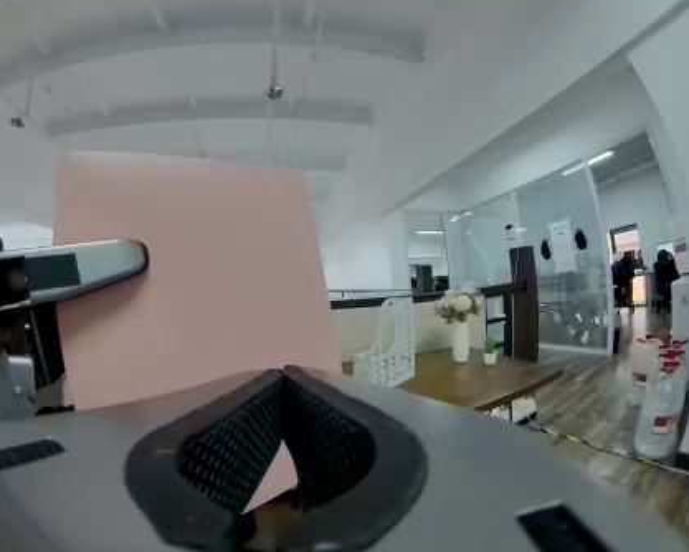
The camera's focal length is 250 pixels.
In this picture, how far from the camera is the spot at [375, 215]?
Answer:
392.4 cm
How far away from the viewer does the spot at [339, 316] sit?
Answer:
121.7 cm
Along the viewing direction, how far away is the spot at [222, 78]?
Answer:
225.9 cm
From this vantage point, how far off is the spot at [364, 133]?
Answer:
387.8 cm
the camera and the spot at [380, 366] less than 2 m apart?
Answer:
yep
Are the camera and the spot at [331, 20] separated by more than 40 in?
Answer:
yep
